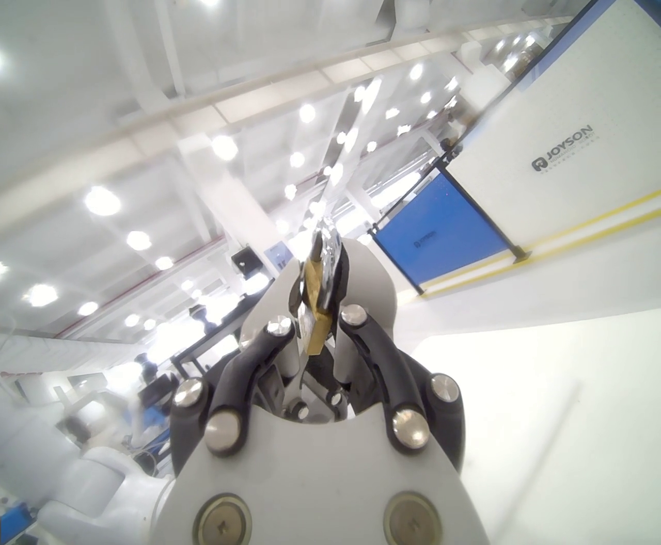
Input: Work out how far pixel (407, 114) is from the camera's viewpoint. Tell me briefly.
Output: Somewhere near 5.27 m.
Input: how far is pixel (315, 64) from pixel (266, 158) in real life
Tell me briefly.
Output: Best guess: 1.48 m.
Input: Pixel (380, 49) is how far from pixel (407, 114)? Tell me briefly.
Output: Around 1.87 m, point to point.
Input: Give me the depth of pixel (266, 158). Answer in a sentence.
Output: It's about 3.98 m away.
